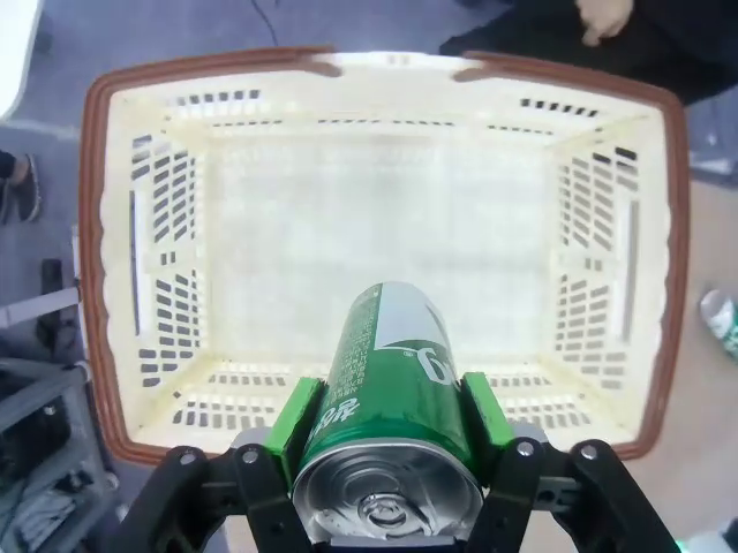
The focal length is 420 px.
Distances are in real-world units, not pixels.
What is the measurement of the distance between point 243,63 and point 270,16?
1.285 m

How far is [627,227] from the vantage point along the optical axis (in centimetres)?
27.0

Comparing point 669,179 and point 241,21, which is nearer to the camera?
point 669,179

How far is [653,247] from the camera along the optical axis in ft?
0.781

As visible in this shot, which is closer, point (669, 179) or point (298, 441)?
point (298, 441)

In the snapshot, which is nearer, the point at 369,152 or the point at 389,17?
the point at 369,152

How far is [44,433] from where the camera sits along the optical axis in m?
1.063

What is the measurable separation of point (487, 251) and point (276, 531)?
37.8cm

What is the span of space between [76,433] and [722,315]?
1759 millimetres

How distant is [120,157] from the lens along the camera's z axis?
0.755ft

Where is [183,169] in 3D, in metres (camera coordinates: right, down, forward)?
(-0.165, -0.102, 0.342)

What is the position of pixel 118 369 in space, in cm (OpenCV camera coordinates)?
(-16.1, 5.5, 23.3)

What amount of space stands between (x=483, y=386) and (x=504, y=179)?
1.060 ft

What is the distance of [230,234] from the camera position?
16.09 inches

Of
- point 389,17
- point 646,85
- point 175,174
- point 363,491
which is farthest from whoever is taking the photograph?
point 389,17

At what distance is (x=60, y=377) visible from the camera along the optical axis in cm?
114.3

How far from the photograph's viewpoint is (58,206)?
1.251m

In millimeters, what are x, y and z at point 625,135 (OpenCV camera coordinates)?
(194, -111, 259)

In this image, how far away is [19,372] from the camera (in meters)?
1.117

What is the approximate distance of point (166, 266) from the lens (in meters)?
0.316

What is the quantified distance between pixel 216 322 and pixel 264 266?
8.0 centimetres

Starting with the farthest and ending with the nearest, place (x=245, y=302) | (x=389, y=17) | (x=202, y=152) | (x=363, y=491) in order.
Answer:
(x=389, y=17)
(x=245, y=302)
(x=202, y=152)
(x=363, y=491)

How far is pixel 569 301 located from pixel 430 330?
0.866 feet
